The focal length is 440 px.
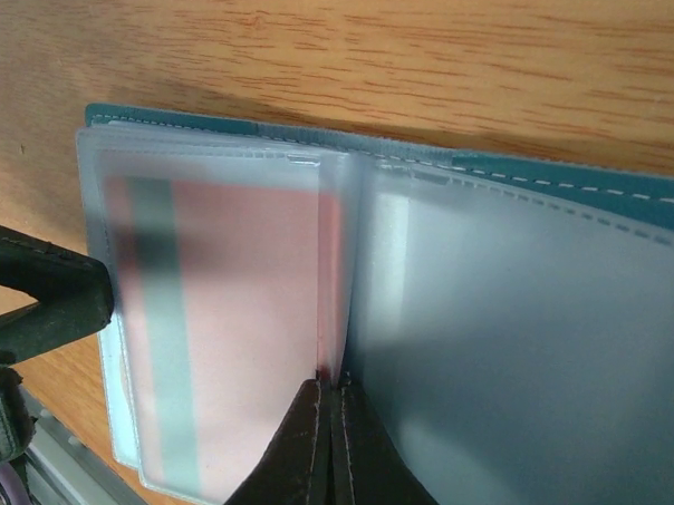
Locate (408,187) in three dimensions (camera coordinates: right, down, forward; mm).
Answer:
(12, -11, 75)

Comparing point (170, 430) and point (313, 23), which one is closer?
point (313, 23)

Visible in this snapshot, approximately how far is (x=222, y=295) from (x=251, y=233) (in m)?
0.017

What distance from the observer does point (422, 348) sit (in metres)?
0.081

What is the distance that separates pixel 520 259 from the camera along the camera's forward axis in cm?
6.8

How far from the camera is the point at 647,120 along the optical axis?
5.8 cm

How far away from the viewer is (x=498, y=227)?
6.9 cm

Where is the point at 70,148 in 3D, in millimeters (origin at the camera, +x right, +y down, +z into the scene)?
(-86, -34, 139)

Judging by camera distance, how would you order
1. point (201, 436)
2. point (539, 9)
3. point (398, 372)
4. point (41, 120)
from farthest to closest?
point (41, 120)
point (201, 436)
point (398, 372)
point (539, 9)

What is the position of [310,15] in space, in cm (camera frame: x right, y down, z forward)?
(-0.5, -4.5, 8.1)

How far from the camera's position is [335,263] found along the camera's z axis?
0.270 feet

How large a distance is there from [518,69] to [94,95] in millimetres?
116

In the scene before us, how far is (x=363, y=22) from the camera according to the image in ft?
0.250

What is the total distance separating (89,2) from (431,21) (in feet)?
0.326

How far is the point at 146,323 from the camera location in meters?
0.104

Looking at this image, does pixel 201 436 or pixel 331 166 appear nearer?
pixel 331 166

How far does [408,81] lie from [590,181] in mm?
33

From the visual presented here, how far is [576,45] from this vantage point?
0.198 ft

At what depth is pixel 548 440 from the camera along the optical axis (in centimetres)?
7.3

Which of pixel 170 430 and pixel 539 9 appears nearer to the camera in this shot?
pixel 539 9

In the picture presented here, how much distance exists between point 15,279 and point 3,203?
0.110 metres

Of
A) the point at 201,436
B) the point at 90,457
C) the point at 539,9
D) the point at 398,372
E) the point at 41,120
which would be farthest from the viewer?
the point at 90,457

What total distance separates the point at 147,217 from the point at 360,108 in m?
0.051
